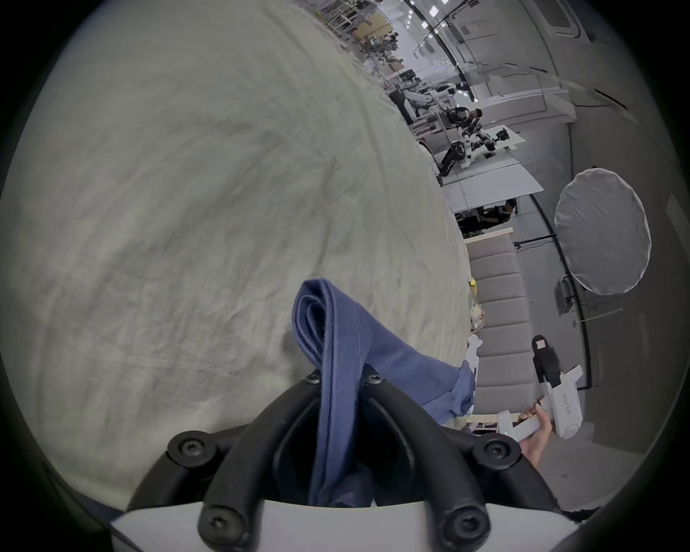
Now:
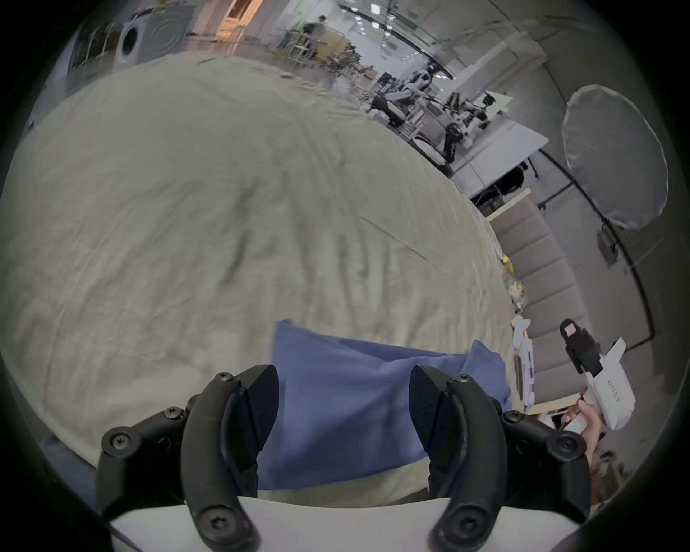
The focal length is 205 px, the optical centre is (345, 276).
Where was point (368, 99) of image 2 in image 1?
[387, 89]
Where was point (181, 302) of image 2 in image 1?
[268, 295]
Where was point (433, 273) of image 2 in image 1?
[432, 287]
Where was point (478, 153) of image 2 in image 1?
[471, 177]
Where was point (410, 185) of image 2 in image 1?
[425, 199]
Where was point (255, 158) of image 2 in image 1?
[330, 133]
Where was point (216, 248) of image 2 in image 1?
[303, 232]
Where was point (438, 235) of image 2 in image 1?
[437, 252]
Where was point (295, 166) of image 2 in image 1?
[359, 156]
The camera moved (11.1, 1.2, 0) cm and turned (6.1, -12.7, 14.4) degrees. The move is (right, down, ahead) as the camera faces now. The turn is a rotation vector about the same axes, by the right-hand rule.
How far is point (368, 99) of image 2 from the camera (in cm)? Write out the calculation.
In image 1: (387, 89)
Lens distortion: too large to triangulate
Depth ≈ 310.5 cm
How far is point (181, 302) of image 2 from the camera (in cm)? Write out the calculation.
In image 1: (268, 295)
Lens distortion: too large to triangulate
Depth ≈ 12.4 cm
